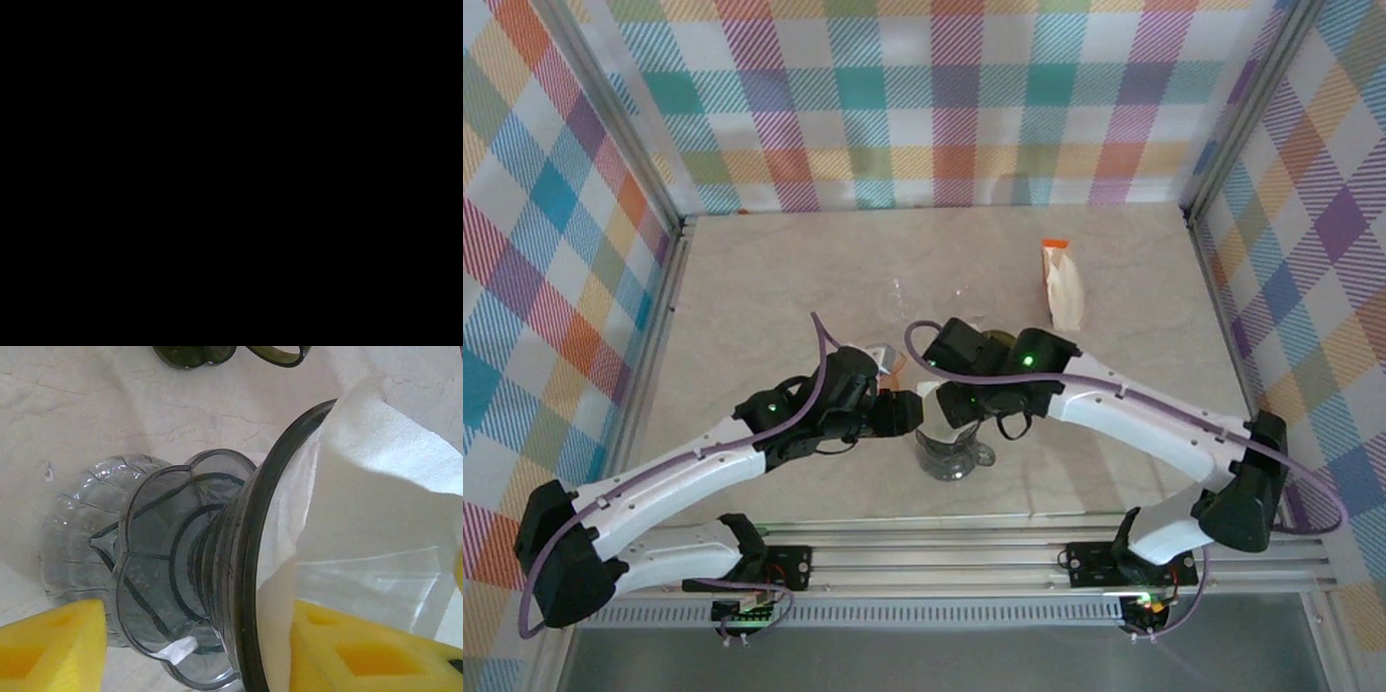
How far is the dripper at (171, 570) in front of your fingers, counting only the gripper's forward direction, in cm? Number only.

5.3

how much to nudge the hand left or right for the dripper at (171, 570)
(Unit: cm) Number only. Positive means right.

-0.6

